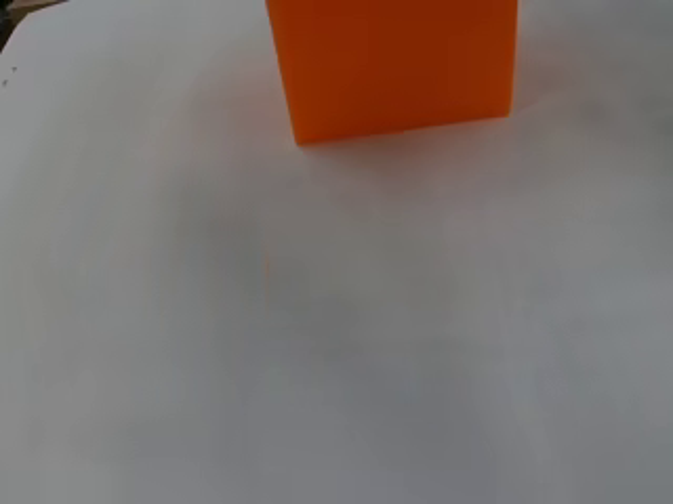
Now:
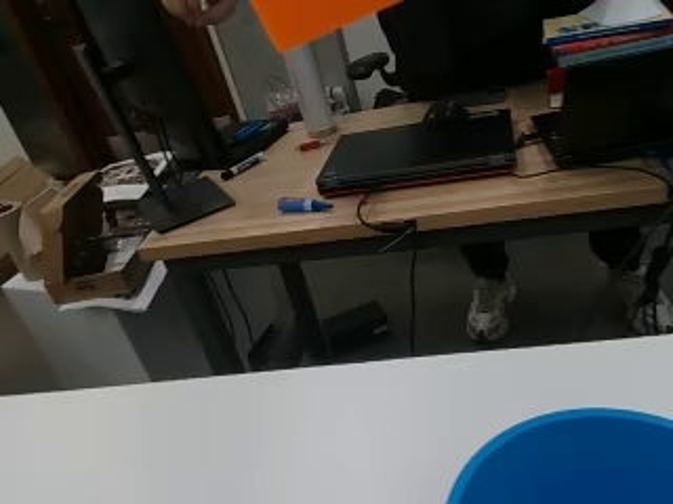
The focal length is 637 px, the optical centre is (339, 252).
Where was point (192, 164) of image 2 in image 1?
out of view
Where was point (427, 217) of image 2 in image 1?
out of view
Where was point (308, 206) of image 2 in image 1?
out of view
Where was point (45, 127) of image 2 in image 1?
out of view
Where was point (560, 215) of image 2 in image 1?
out of view
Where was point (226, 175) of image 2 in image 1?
out of view
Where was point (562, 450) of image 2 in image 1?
out of view
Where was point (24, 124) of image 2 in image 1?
out of view
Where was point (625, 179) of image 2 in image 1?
out of view
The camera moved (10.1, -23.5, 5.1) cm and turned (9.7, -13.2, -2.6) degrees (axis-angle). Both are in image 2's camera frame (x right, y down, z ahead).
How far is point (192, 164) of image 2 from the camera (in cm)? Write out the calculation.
In image 1: out of view, so can't triangulate
Estimated depth ≈ 153.4 cm
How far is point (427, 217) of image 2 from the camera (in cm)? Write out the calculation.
In image 1: out of view, so can't triangulate
Estimated depth ≈ 107.3 cm
